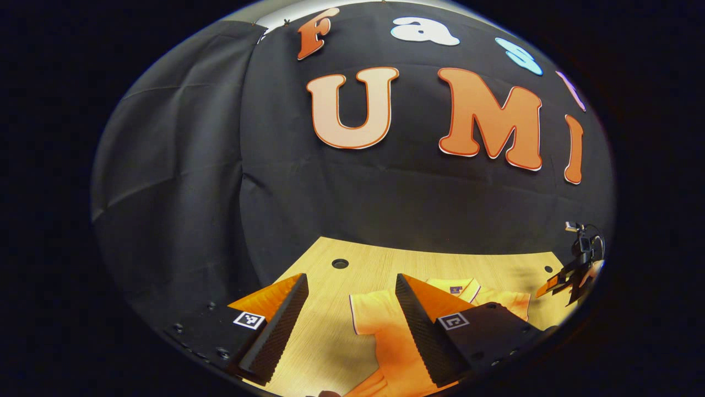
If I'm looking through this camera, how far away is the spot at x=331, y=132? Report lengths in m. 0.522 m
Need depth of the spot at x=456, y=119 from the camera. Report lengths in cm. 37.1 cm
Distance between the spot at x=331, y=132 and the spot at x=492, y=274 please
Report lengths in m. 0.777 m
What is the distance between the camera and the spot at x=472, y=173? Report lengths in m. 0.426 m
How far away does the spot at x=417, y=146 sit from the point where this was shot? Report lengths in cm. 45.3 cm
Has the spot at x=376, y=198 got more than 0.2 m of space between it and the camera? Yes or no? yes
